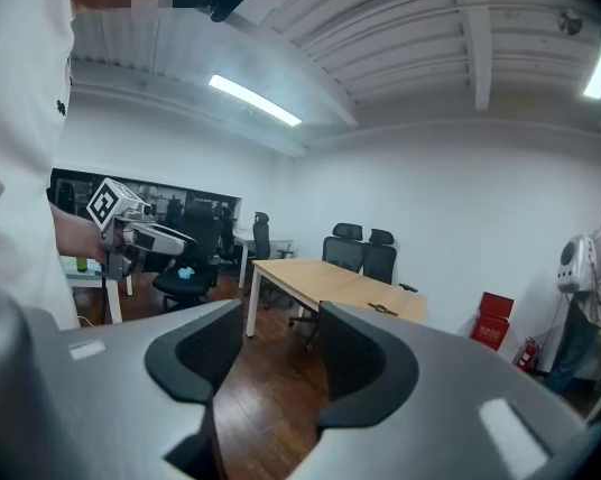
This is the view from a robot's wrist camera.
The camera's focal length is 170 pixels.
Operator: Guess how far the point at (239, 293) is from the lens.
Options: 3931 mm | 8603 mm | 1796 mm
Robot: 1796 mm
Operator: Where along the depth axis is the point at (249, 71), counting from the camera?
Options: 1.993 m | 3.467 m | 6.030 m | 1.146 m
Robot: 1.146 m
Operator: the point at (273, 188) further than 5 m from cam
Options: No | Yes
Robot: No
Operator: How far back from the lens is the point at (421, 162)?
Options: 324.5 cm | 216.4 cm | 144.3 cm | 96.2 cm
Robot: 144.3 cm
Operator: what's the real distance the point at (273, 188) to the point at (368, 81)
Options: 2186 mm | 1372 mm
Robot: 2186 mm
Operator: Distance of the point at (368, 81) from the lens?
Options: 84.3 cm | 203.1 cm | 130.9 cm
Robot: 130.9 cm
